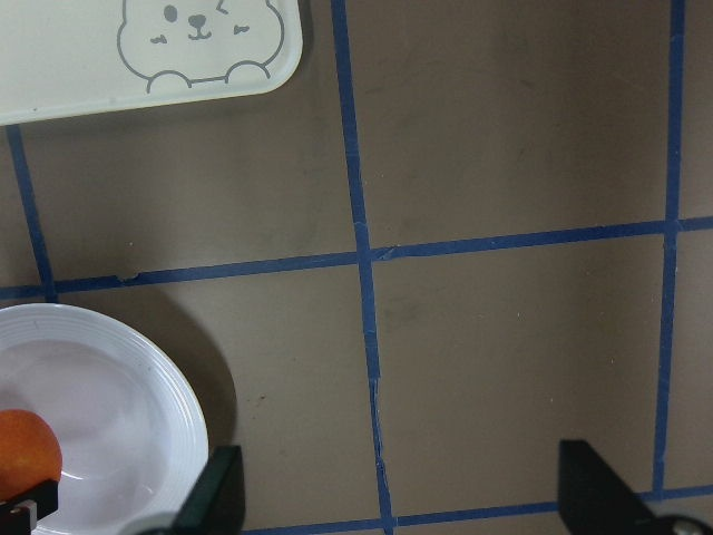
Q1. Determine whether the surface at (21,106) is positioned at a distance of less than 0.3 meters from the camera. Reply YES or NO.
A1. NO

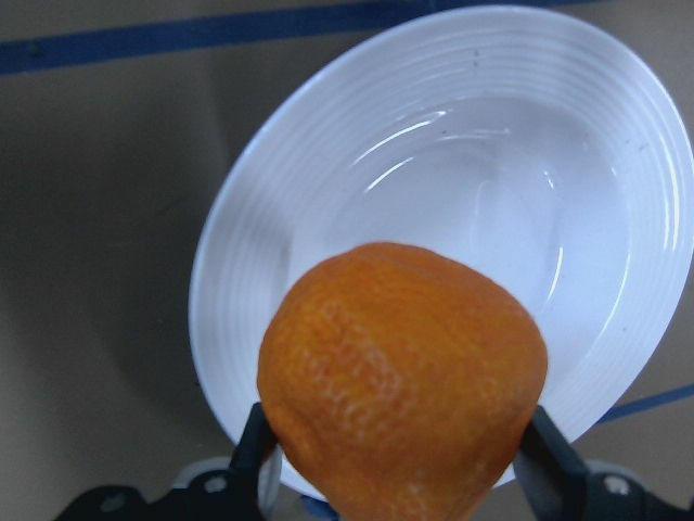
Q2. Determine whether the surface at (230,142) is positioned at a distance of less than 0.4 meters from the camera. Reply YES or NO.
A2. YES

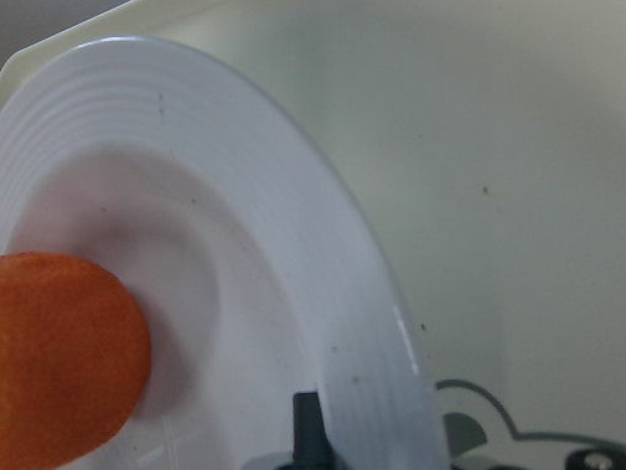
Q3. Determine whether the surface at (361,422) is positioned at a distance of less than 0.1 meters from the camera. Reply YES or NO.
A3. NO

